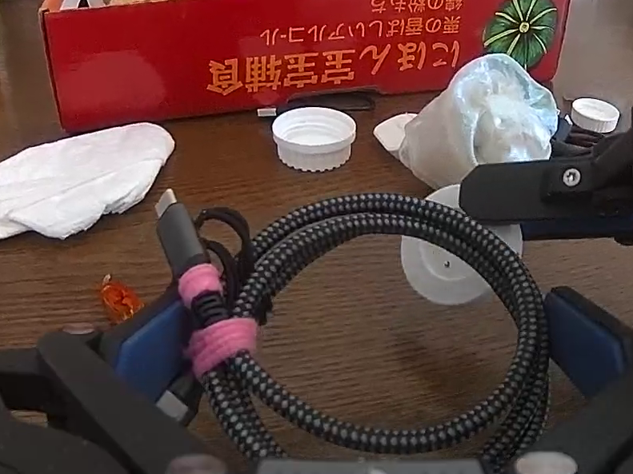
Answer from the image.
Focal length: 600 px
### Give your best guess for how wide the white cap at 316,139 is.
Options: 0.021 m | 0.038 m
0.038 m

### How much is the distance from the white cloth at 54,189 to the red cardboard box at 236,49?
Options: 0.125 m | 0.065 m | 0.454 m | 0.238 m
0.125 m

